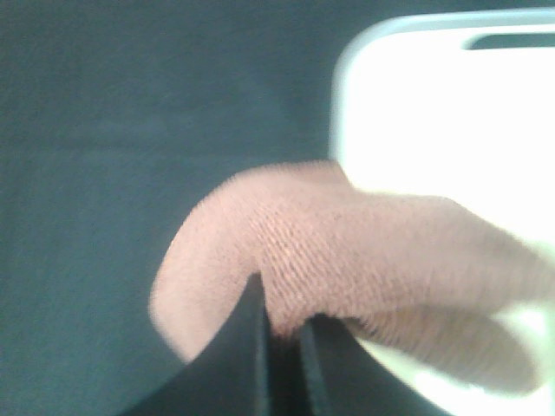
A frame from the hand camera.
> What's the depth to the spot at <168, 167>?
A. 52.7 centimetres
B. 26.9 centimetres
A. 52.7 centimetres
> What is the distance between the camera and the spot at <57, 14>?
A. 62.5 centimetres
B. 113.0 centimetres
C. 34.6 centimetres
A. 62.5 centimetres
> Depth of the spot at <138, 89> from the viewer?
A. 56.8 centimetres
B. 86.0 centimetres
A. 56.8 centimetres
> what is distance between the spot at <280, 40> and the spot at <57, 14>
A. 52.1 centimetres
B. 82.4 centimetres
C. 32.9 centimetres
C. 32.9 centimetres
